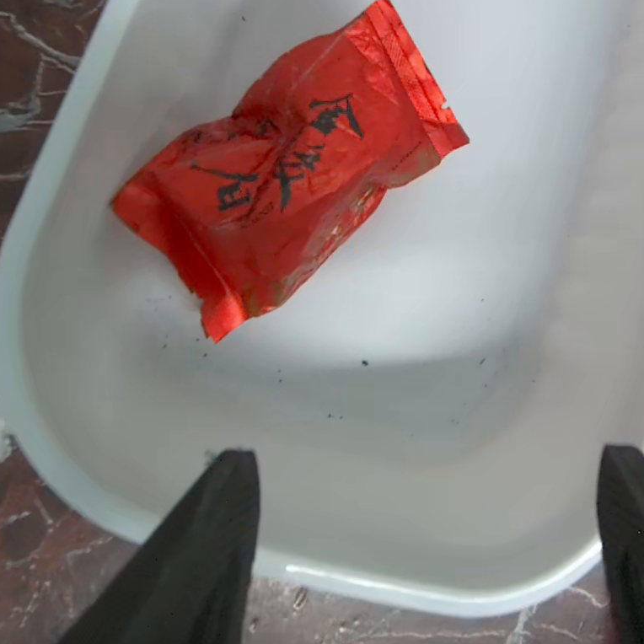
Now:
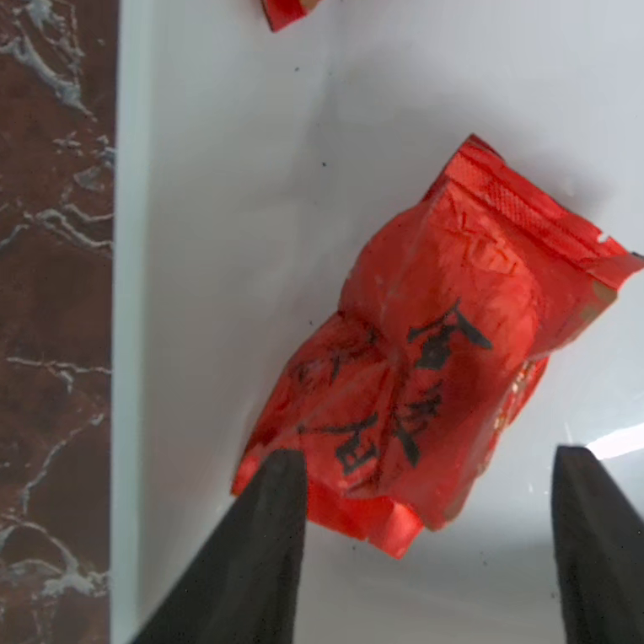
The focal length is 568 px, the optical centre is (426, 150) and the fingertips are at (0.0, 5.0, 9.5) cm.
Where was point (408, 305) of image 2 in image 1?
[316, 84]
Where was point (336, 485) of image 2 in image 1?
[207, 221]
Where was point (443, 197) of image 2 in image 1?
[357, 27]
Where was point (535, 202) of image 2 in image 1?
[412, 61]
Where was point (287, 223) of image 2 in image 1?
[206, 43]
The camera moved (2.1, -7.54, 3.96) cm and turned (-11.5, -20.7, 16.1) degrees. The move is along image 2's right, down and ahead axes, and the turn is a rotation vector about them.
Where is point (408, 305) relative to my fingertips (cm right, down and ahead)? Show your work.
Same point in image 1: (316, 84)
Lens distortion: small
Corrected for the turn = (316, 84) rotated by (11.5, 20.7, -16.1) degrees = (490, -29)
Disparity in y = -29 − 305 = -334 px
Pixels from centre = -29 − 150 = -179 px
Depth = (focal length × move down − pixels from centre × move ahead) ÷ disparity = (568 × (-7.54) − (-179) × 3.96) ÷ (-334) = (-4282.72 − (-708.84)) ÷ (-334) = -3573.88 ÷ (-334) = 10.7 cm
Right of the camera ≈ -0.3 cm
Down from the camera ≈ 2.7 cm
From the fingertips = (right, down, depth) − fingertips = (-0.3, 2.7, 10.7) − (0.0, 5.0, 9.5) = (-0.3, -2.3, 1.2) cm
Would the fingertips close on that exact spot? no
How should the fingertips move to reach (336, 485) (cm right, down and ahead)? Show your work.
Same point in image 1: (207, 221)
Lens distortion: small
Corrected for the turn = (207, 221) rotated by (11.5, 20.7, -16.1) degrees = (432, 132)
Disparity in y = 132 − 485 = -353 px
Pixels from centre = 132 − 150 = -18 px
Depth = (focal length × move down − pixels from centre × move ahead) ÷ disparity = (568 × (-7.54) − (-18) × 3.96) ÷ (-353) = (-4282.72 − (-71.28)) ÷ (-353) = -4211.44 ÷ (-353) = 11.9 cm
Right of the camera ≈ -1.9 cm
Down from the camera ≈ 6.6 cm
From the fingertips = (right, down, depth) − fingertips = (-1.9, 6.6, 11.9) − (0.0, 5.0, 9.5) = (-1.9, 1.6, 2.4) cm
Would the fingertips close on that exact spot? no
